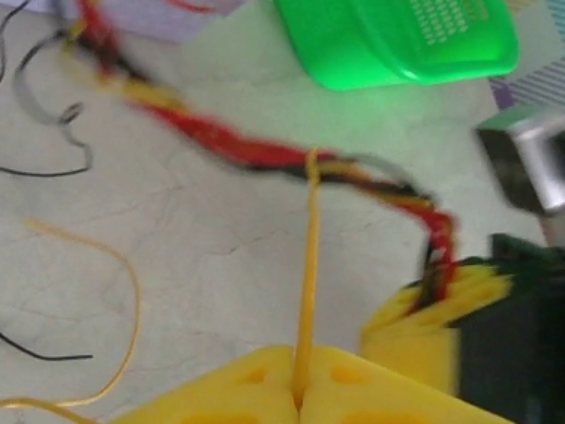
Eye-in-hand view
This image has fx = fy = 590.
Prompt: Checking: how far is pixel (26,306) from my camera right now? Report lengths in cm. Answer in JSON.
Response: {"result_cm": 30.2}

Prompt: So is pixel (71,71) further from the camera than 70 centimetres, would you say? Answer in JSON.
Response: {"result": false}

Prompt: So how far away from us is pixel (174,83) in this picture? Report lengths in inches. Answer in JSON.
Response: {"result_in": 15.9}

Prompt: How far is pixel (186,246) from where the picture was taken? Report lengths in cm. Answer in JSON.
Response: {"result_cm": 37.2}

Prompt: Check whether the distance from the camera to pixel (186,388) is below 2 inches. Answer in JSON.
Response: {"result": false}

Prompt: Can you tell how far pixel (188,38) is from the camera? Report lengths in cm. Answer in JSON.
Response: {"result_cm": 40.9}

